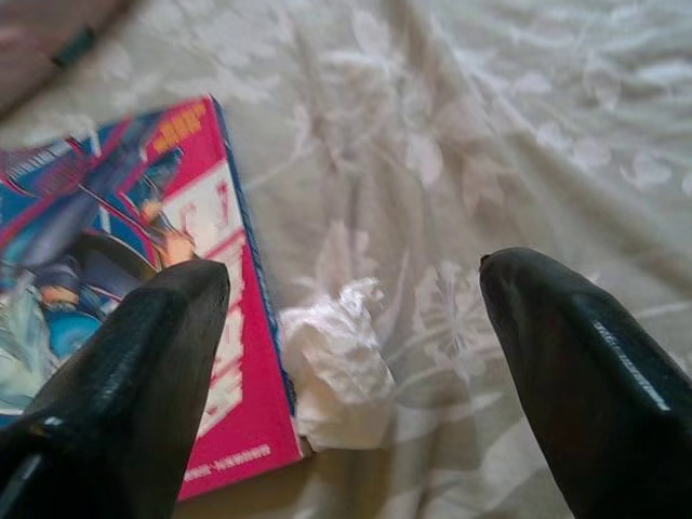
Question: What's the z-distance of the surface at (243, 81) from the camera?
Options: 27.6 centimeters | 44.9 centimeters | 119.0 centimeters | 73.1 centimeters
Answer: 27.6 centimeters

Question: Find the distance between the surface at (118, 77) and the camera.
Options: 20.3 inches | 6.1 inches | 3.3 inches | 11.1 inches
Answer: 11.1 inches

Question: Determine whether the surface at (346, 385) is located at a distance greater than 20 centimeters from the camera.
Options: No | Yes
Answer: No

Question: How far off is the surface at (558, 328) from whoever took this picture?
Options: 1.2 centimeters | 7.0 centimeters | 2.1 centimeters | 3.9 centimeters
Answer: 7.0 centimeters

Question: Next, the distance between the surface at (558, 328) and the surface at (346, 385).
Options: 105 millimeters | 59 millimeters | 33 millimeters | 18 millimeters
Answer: 105 millimeters

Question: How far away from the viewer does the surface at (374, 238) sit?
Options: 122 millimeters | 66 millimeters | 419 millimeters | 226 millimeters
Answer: 226 millimeters

